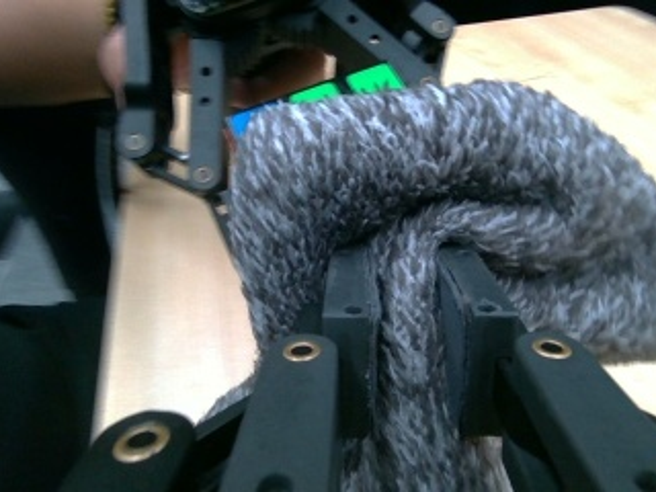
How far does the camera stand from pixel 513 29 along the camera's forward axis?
1.644 feet

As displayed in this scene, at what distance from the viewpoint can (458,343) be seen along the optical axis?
77 millimetres

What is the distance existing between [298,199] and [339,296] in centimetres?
2.1

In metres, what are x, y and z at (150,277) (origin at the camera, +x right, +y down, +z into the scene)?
(-0.100, 0.018, 0.262)

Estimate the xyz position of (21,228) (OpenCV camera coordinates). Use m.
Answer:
(-0.852, -0.049, 1.307)

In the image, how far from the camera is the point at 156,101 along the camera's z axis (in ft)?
0.466

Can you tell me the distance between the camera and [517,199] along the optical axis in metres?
0.091

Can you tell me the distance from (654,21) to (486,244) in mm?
610

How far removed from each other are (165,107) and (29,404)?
0.170m

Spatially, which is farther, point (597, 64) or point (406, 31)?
point (597, 64)

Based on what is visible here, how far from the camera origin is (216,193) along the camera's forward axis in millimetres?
140

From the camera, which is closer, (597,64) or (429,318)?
(429,318)

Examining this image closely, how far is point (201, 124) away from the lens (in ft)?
0.460

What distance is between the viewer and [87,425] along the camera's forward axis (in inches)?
9.66

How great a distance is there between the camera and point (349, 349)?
0.244 ft

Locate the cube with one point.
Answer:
[341, 87]

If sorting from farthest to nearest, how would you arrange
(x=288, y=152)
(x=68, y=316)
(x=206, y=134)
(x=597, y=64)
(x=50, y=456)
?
(x=597, y=64) → (x=68, y=316) → (x=50, y=456) → (x=206, y=134) → (x=288, y=152)
